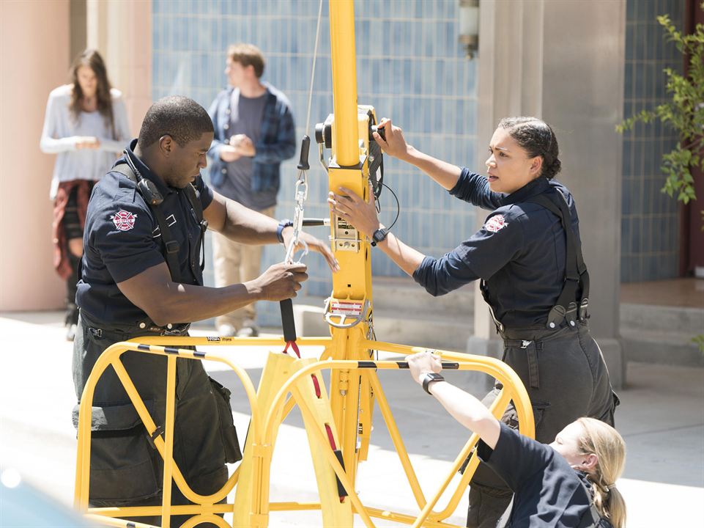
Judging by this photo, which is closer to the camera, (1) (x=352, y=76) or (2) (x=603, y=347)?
(1) (x=352, y=76)

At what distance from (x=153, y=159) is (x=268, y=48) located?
11867mm

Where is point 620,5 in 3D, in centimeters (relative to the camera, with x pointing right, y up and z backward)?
(182, 175, -1501)

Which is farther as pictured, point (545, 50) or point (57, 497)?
point (545, 50)

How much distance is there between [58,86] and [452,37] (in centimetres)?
431

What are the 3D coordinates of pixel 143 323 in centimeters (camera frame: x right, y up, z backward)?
(-78, -22, -828)

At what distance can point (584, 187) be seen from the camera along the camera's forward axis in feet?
49.1

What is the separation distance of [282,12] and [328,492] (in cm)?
1282

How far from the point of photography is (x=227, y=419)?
8888mm

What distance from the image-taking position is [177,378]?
28.1 feet

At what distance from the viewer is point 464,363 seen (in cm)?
742

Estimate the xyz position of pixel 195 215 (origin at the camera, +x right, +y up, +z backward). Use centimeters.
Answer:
(-61, 19, -868)

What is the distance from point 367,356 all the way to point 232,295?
106cm

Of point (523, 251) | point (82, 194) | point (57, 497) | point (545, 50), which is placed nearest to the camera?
point (57, 497)

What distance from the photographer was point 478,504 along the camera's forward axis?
814cm

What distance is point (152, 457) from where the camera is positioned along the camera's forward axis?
841 centimetres

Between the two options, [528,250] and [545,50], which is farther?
[545,50]

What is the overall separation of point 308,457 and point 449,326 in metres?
5.38

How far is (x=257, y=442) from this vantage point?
7.42 metres

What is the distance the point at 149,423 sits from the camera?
8161mm

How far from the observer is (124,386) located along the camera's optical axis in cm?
809

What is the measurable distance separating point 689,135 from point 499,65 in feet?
4.80

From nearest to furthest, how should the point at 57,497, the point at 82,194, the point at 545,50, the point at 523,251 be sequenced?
the point at 57,497 < the point at 523,251 < the point at 545,50 < the point at 82,194
